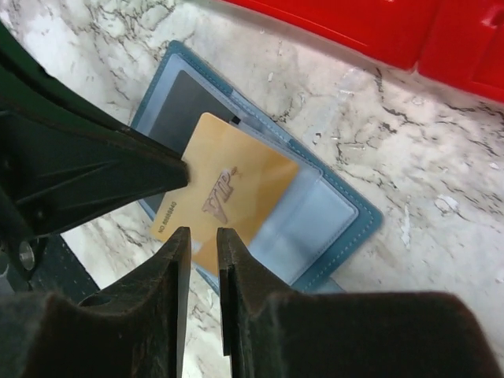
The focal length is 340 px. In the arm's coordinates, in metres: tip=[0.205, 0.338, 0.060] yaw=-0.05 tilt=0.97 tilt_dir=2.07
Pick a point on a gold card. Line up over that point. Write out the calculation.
Gold card: pixel (242, 175)
Where the gripper would land: (251, 220)
Offset right in the picture: about 0.000 m
Offset up in the picture: about 0.024 m
Picture right, in the arm's axes = (cos(yaw), sin(yaw)) = (cos(-0.05), sin(-0.05)) = (0.999, -0.050)
Picture up, in the arm's axes = (-sin(yaw), cos(yaw)) = (0.050, 0.999)
Move = offset right * picture right + offset up * picture up = 0.000 * (0.999, -0.050) + 0.024 * (0.050, 0.999) = (0.001, 0.024) m
Target = tip + move = (0.205, 0.338) + (0.001, 0.024) = (0.206, 0.362) m
Distance to move = sqrt(0.001^2 + 0.024^2) = 0.024 m
Lined up to begin with (within 0.02 m)? 0.024 >= 0.02, so no
